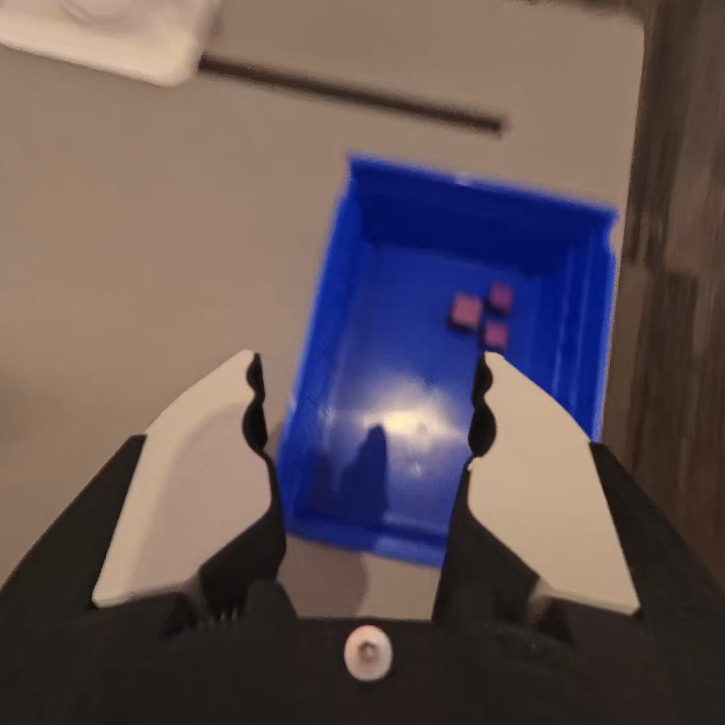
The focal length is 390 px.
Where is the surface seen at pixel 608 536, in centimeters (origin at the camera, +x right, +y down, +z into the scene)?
(4.3, 3.1, 6.6)

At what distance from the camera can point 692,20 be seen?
1385 millimetres

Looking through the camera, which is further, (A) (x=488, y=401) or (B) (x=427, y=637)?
(A) (x=488, y=401)

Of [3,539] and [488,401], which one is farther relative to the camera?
[3,539]

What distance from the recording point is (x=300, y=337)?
38.7 cm

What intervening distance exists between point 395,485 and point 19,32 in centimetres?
61.8

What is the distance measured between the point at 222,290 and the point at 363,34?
0.330 metres

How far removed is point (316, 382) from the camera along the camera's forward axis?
0.320 meters

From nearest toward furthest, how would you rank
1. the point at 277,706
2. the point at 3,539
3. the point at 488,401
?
1. the point at 277,706
2. the point at 488,401
3. the point at 3,539

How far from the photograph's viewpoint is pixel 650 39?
136.9cm

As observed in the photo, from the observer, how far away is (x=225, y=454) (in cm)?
8.3

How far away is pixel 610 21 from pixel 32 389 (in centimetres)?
73.0

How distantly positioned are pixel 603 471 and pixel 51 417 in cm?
44.6

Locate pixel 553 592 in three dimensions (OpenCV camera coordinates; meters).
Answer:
(0.029, 0.036, 0.058)

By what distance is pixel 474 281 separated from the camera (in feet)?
1.302

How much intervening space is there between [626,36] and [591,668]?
64.1 centimetres

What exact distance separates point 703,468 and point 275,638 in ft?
4.731

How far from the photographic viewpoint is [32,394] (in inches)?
14.70

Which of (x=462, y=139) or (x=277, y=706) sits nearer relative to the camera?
(x=277, y=706)

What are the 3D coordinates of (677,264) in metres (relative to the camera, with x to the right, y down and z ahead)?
(0.970, -0.295, 1.204)

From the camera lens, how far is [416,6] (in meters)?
0.466

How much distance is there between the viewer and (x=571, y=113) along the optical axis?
1.444 ft

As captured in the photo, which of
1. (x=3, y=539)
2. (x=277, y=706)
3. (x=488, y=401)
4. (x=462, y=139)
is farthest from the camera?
(x=462, y=139)
